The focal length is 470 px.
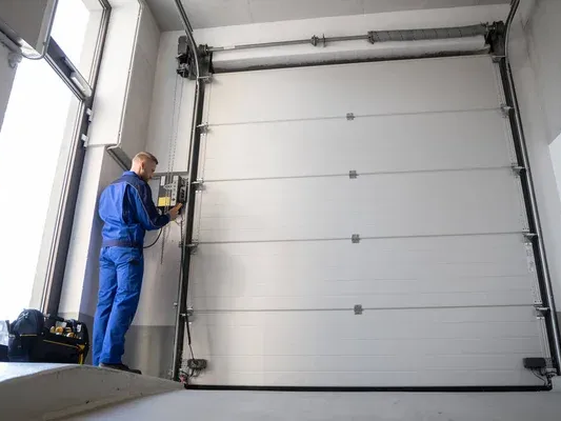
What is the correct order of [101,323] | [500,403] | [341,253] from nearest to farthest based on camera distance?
[500,403]
[101,323]
[341,253]

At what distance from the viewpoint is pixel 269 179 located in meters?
5.10

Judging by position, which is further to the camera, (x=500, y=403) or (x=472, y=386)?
(x=472, y=386)

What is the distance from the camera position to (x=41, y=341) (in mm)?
3314

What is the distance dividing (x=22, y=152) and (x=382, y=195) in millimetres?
3363

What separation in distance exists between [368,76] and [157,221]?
115 inches

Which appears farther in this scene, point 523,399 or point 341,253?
point 341,253

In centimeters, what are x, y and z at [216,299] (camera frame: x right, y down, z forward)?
(-64, 89, 475)

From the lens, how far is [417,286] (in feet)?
15.0

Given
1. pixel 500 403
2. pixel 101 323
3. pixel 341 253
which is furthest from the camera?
pixel 341 253

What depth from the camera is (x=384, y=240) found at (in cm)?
473

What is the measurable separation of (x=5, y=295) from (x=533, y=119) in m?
5.26

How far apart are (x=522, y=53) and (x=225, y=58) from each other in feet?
11.1

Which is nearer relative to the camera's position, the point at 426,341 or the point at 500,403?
the point at 500,403

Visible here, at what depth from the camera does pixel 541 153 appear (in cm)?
488

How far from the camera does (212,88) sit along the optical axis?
18.4 feet

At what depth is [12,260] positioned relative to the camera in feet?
12.5

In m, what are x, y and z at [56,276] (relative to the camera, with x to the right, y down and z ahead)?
(-2.04, 0.60, 4.29)

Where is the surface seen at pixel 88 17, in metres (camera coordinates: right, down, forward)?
(-2.15, -2.17, 5.30)

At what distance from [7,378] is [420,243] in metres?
3.79

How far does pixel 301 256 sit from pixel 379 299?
0.86 meters

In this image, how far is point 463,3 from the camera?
18.2ft

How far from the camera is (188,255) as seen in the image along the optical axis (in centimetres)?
494
